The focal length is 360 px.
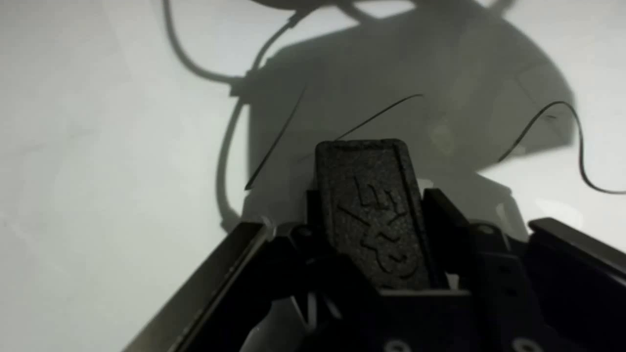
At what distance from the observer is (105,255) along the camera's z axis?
20.3 centimetres

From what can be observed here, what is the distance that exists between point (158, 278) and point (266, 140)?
0.357 feet

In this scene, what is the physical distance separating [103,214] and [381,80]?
0.212m

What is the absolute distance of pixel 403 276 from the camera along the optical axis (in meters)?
0.141

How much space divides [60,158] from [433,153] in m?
0.245

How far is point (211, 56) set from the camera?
29.3 centimetres

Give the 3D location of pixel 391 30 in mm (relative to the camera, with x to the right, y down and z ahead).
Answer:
(68, -126, 310)

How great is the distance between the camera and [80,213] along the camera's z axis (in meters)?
0.216

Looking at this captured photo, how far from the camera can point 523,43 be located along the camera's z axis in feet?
0.968

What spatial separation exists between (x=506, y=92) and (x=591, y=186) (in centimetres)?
8.6

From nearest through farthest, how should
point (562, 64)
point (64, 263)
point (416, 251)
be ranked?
1. point (416, 251)
2. point (64, 263)
3. point (562, 64)

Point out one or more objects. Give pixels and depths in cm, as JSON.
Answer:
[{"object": "black eraser", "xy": [374, 209], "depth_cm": 16.0}]

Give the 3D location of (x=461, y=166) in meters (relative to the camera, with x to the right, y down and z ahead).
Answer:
(0.096, -0.006, 0.230)

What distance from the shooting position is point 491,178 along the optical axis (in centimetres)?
22.5

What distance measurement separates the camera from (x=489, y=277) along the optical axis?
0.305ft

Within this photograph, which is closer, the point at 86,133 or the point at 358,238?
the point at 358,238

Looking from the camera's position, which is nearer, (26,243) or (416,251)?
(416,251)

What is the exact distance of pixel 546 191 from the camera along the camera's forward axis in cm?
21.8
